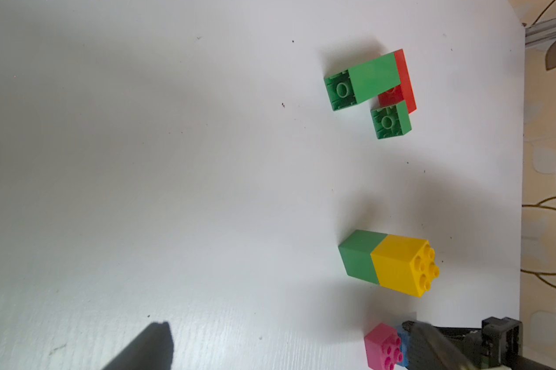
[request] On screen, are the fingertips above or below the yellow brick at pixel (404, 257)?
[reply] below
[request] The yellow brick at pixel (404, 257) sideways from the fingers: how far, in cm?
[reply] right 9.1 cm
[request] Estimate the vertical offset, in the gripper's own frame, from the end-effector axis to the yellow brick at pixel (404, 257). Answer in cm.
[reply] down 7.5 cm
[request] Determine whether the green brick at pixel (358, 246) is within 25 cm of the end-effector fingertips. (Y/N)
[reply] Y
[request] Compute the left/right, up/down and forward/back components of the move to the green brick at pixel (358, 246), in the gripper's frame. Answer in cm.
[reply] right 6.1 cm, then down 9.0 cm, then forward 14.9 cm
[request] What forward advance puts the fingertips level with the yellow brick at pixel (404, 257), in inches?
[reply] ~4.7 in
